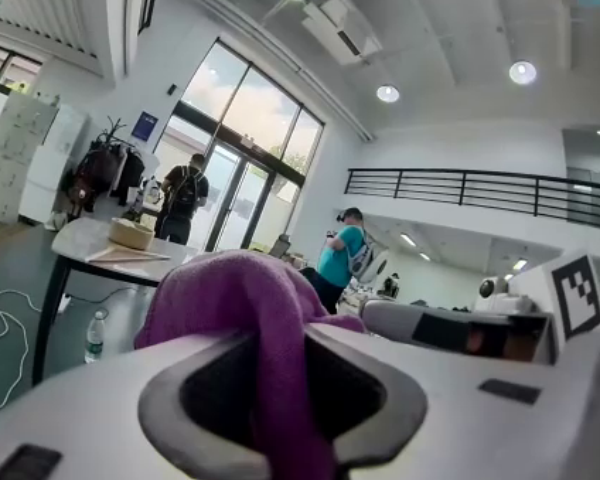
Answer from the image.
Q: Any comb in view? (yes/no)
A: no
Q: Estimate depth: the coat rack. A rough figure will do.
A: 2.0m
